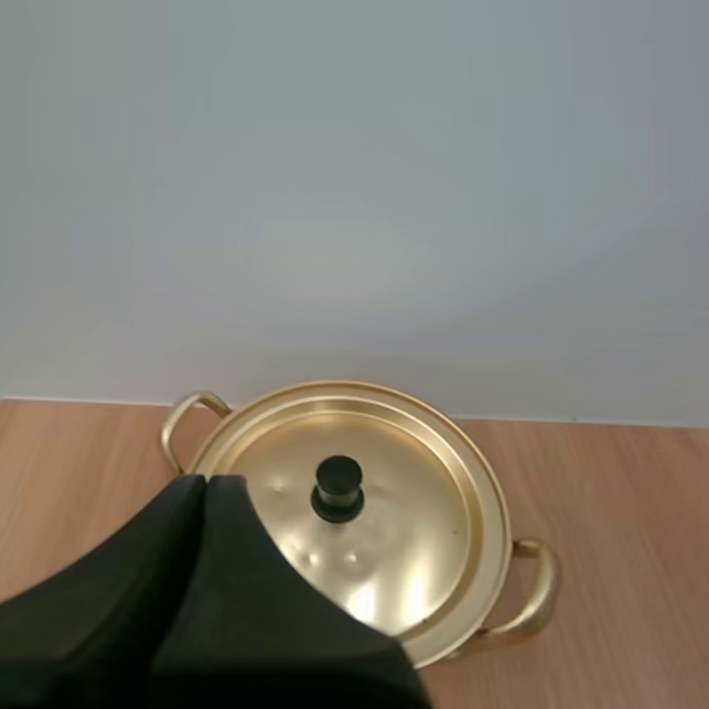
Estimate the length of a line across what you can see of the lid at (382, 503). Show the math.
Actual span ≈ 16.6 cm
Endpoints: (269, 395), (490, 606)
Span in the image = sqrt((490 - 269)^2 + (606 - 395)^2) = 306 px
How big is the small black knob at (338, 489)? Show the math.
Actual span ≈ 3.4 cm
Endpoints: (338, 455), (338, 522)
Span in the image = 522 - 455 = 67 px
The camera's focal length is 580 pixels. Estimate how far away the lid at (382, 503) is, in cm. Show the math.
Distance = focal length * actual span / span in the image = 580 * 16.6 / 306 = 31.5 cm
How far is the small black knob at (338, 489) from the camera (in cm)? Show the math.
Distance = focal length * actual span / span in the image = 580 * 3.4 / 67 = 29.4 cm
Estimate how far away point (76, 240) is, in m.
0.34
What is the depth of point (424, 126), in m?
0.27
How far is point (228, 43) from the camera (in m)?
0.25
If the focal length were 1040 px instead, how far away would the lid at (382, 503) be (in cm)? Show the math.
Distance = focal length * actual span / span in the image = 1040 * 16.6 / 306 = 56.4 cm
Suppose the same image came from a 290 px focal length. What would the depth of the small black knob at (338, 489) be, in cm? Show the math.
Distance = focal length * actual span / span in the image = 290 * 3.4 / 67 = 14.7 cm
